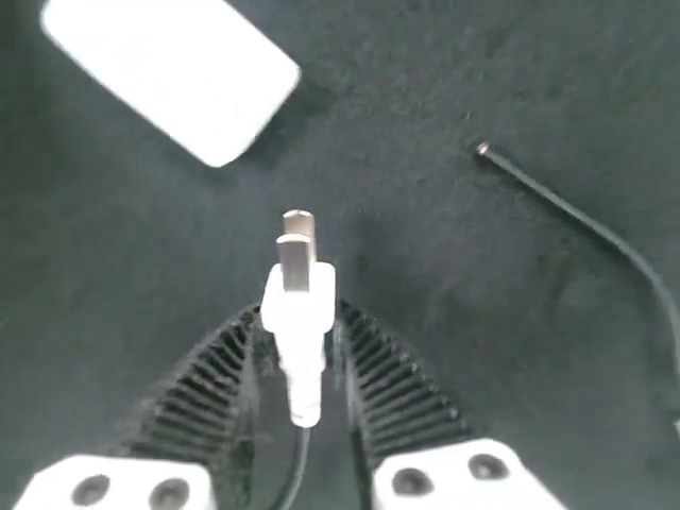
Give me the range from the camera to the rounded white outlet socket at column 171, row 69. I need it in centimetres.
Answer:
12 centimetres
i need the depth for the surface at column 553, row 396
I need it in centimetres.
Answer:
17 centimetres
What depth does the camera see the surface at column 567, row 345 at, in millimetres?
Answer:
163 millimetres
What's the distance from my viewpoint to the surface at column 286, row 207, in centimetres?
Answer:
14 centimetres
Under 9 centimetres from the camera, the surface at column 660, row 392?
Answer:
no
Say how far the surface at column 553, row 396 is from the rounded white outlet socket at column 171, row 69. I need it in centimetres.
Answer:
16 centimetres
